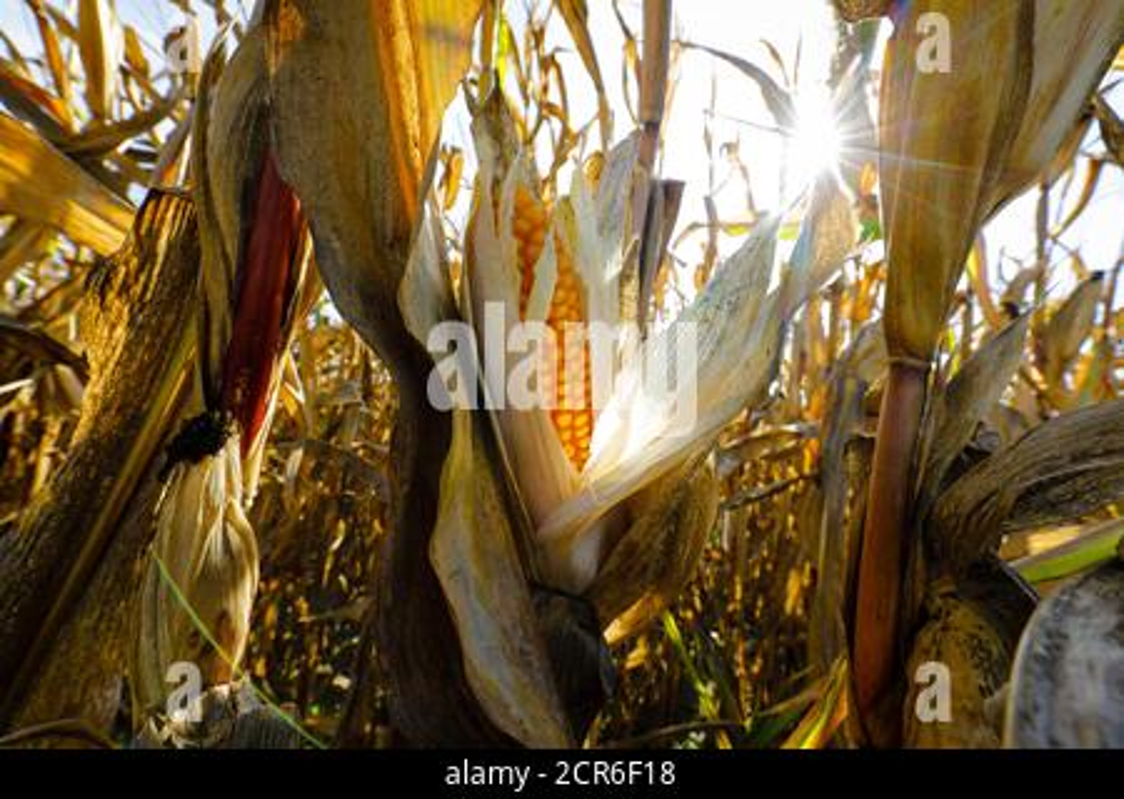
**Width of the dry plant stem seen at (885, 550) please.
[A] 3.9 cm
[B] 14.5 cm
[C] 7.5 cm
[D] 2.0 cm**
[D] 2.0 cm

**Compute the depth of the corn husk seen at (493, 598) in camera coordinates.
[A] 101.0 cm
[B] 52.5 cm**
[B] 52.5 cm

